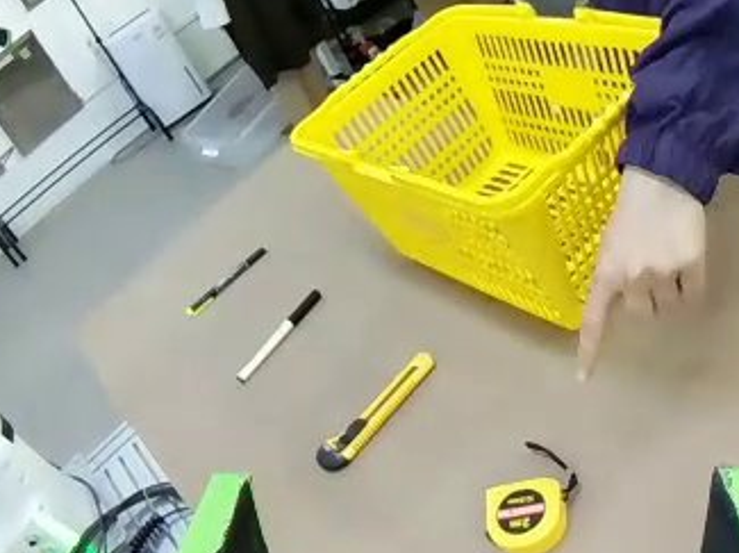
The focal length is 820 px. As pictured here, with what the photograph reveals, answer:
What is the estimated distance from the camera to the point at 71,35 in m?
4.189

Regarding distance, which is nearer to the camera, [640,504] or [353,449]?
[640,504]

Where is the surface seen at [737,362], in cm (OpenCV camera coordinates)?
(29.0, 7.2, 60.8)

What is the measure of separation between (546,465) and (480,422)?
3.26 inches

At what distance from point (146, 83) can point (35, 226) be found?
40.27 inches

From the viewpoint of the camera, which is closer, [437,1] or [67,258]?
[437,1]

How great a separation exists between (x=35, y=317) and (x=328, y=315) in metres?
3.011

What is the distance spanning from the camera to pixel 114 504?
108.4 centimetres

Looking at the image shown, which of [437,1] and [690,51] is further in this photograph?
[437,1]

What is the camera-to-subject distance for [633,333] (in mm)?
687

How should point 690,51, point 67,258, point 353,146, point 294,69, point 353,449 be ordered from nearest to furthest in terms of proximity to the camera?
point 690,51 < point 353,449 < point 353,146 < point 294,69 < point 67,258

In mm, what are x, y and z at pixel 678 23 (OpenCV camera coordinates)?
(211, -174, 523)

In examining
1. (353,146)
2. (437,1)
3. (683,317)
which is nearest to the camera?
(683,317)

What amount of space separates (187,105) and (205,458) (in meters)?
3.755

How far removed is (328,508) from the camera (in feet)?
2.346

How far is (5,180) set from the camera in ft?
13.986

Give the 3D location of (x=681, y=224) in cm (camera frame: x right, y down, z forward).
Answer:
(21.0, -3.5, 53.1)

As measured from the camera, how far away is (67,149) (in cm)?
438.6

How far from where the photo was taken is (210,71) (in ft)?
14.429

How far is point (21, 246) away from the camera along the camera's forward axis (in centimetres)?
425.9

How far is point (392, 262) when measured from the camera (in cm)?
93.2

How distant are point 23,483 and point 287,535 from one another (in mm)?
477

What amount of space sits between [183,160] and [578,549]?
142.51 inches
